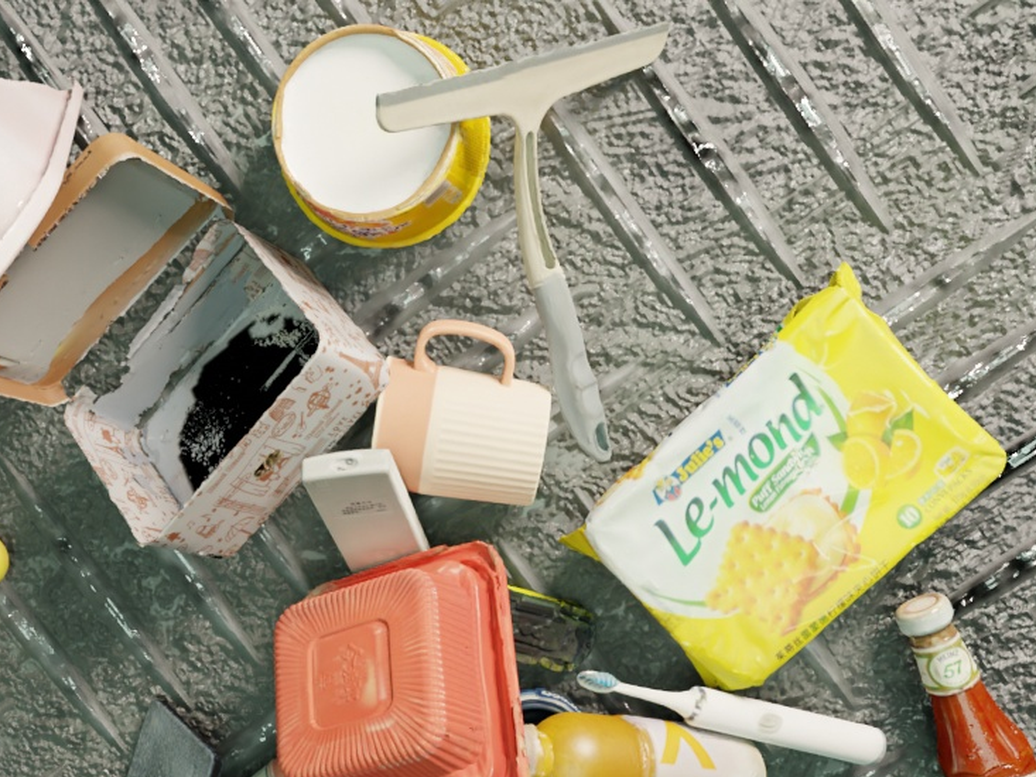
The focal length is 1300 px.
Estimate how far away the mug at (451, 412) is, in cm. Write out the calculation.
Edges: (461, 320), (461, 499)
Real size ≈ 11.4 cm
Size in pixels = 499 - 320 = 179 px
Distance = focal length × real size / size in pixels = 1300 × 11.4 / 179 = 82.8 cm
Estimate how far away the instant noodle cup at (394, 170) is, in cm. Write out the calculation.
Edges: (380, 25), (380, 248)
Real size ≈ 13.5 cm
Size in pixels = 248 - 25 = 223 px
Distance = focal length × real size / size in pixels = 1300 × 13.5 / 223 = 78.7 cm
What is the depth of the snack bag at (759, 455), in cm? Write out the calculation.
Edges: (646, 610), (922, 367)
Real size ≈ 23.3 cm
Size in pixels = √((922 - 646)² + (610 - 367)²) = 368 px
Distance = focal length × real size / size in pixels = 1300 × 23.3 / 368 = 82.3 cm
